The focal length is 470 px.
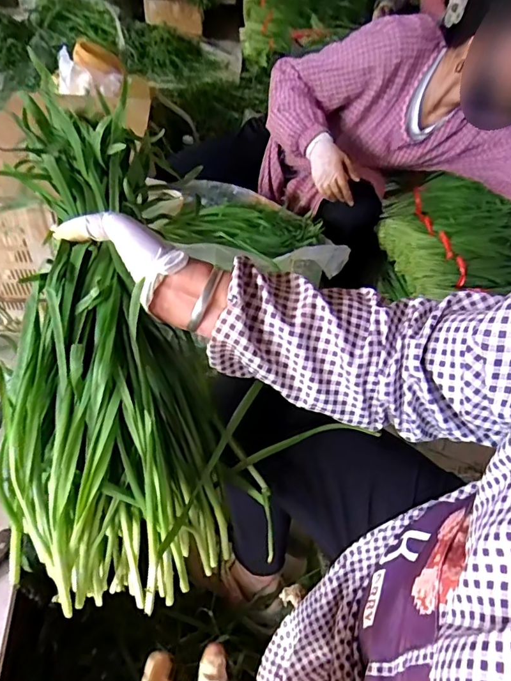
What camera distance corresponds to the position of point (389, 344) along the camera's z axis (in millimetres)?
382

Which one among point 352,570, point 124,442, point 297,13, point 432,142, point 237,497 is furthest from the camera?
point 297,13

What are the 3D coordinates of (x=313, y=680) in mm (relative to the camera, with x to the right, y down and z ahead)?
(58, 341, 437)

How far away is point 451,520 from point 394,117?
657 millimetres

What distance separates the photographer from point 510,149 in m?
0.79

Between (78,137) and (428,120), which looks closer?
(78,137)

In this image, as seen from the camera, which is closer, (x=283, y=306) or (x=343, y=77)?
(x=283, y=306)

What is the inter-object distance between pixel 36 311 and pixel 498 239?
80.3cm

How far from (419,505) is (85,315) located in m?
0.38

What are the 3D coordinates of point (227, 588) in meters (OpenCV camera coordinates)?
(-0.045, 0.389, 0.706)

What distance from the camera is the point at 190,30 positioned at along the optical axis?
130.2cm

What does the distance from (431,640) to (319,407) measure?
0.649ft

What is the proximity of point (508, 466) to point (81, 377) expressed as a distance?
31.2cm

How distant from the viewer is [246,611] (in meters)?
0.70

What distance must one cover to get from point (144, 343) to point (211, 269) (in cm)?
8.5

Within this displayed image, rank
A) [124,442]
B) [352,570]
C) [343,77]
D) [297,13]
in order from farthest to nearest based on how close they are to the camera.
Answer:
[297,13]
[343,77]
[352,570]
[124,442]

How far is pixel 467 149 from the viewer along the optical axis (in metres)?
0.82

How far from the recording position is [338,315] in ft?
1.28

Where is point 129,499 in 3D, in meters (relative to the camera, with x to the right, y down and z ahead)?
(-0.104, 0.132, 0.383)

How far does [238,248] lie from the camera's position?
81.1 cm

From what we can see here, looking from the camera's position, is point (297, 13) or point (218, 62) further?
point (218, 62)

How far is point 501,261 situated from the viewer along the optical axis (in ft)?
2.76

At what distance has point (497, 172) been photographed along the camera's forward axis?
0.82 m
